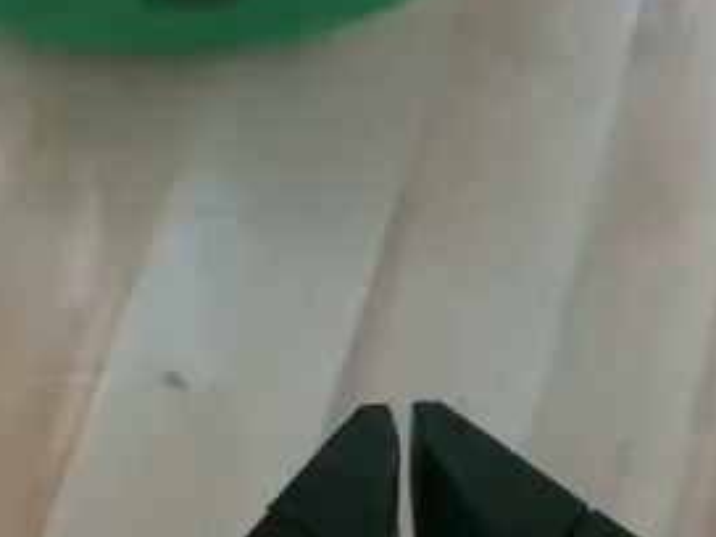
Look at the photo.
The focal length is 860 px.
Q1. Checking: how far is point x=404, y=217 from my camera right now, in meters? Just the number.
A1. 0.178

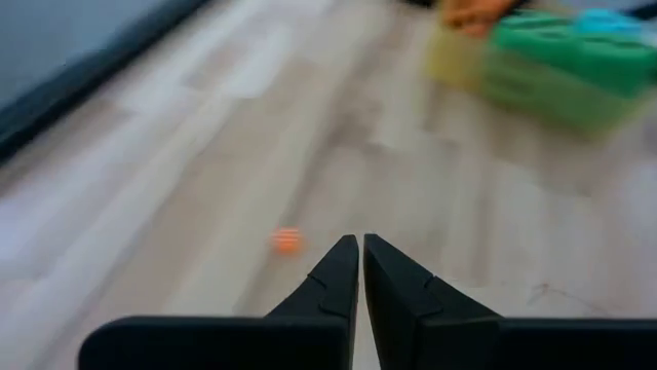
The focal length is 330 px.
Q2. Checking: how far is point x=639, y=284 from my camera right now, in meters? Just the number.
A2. 0.297

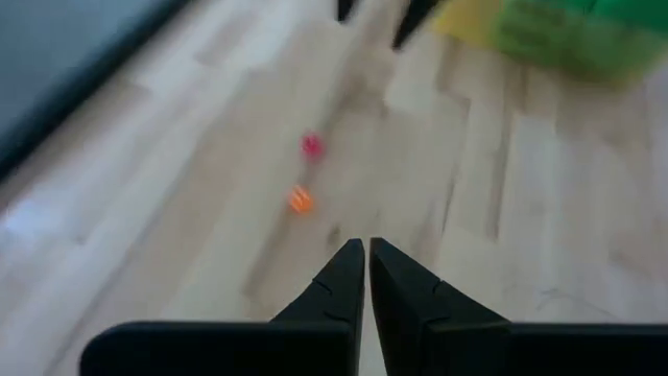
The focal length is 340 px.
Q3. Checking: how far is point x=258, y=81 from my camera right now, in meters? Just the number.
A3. 0.360

